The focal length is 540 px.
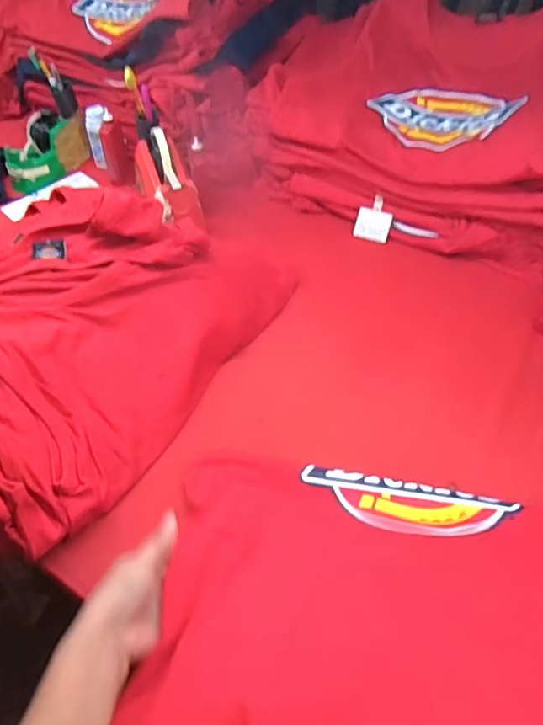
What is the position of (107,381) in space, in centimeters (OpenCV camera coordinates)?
(-19.3, 2.3, 61.7)

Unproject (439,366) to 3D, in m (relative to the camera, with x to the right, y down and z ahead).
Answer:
(0.220, 0.008, 0.719)

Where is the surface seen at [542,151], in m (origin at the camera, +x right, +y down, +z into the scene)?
(0.347, -0.269, 0.737)

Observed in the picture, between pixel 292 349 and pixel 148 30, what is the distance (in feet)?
1.95

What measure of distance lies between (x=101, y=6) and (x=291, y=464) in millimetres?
983

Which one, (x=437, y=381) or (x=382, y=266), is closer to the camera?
(x=437, y=381)

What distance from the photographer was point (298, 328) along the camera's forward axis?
758mm

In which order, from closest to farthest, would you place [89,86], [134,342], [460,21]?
[134,342]
[460,21]
[89,86]

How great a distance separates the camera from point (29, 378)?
0.57 meters

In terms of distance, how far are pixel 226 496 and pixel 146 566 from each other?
140mm

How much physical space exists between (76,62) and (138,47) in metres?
0.18

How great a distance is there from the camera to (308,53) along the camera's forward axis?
3.232 ft

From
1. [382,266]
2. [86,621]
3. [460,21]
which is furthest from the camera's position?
[460,21]

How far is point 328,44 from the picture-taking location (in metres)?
0.98

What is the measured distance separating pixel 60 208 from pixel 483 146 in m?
0.60

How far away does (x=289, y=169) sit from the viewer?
91.5cm

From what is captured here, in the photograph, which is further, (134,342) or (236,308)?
(236,308)

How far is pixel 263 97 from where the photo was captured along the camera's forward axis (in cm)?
92.3

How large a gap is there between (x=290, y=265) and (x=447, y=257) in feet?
0.79

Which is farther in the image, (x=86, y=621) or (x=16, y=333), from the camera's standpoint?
(x=16, y=333)

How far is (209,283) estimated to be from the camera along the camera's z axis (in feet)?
2.29

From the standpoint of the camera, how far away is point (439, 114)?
0.90m

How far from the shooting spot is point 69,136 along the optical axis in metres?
1.02
